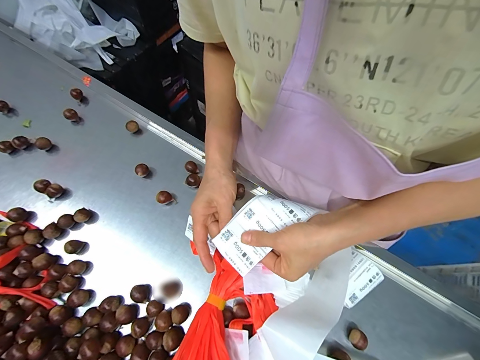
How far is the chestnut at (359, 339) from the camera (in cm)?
30.6
